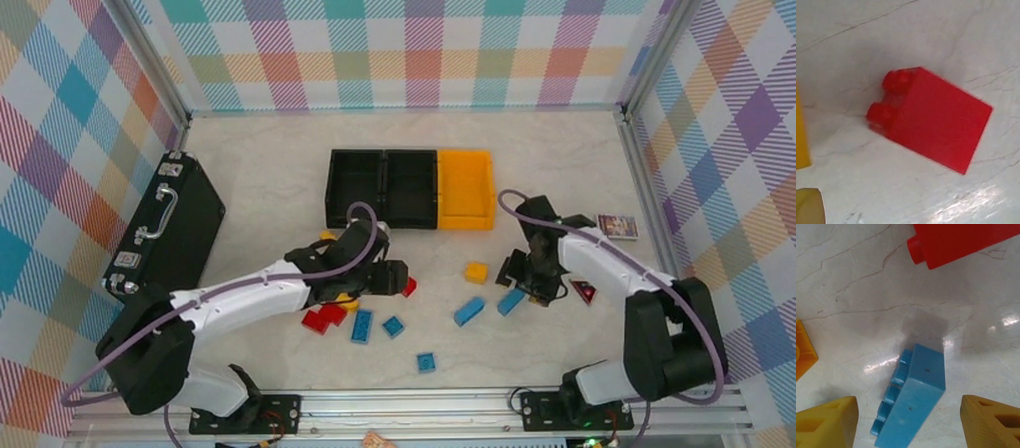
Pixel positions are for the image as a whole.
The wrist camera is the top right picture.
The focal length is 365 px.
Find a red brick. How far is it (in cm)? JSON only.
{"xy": [929, 118], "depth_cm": 14.5}
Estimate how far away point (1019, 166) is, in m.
0.197
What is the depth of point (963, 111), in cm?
15.1
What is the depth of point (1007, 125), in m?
0.195
